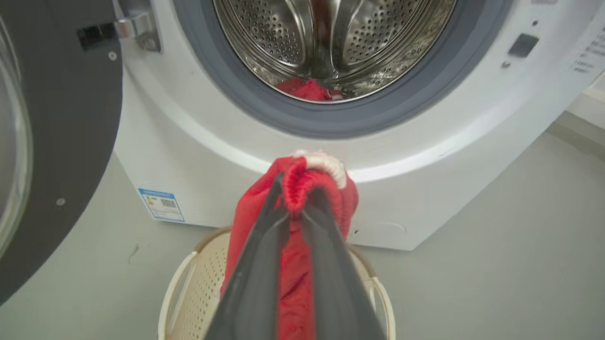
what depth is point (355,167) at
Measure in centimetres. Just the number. 38.8
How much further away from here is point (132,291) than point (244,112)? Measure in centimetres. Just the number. 11.3
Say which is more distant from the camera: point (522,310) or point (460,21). point (522,310)
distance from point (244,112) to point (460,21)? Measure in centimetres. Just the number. 28.8
